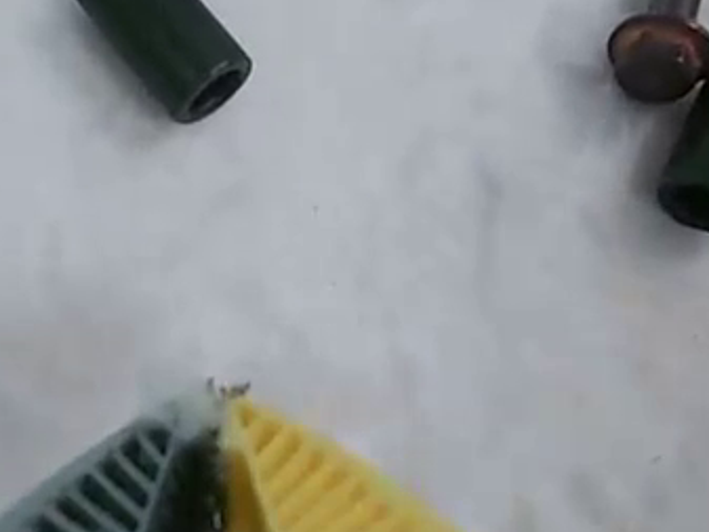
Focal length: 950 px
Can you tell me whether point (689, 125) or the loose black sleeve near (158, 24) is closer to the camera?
The loose black sleeve near (158, 24)

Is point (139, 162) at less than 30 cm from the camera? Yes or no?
Yes

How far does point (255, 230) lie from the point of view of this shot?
Approx. 17.9 cm

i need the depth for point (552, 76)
Approx. 20.5 cm

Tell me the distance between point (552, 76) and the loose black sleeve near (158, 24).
Approx. 8.5 cm

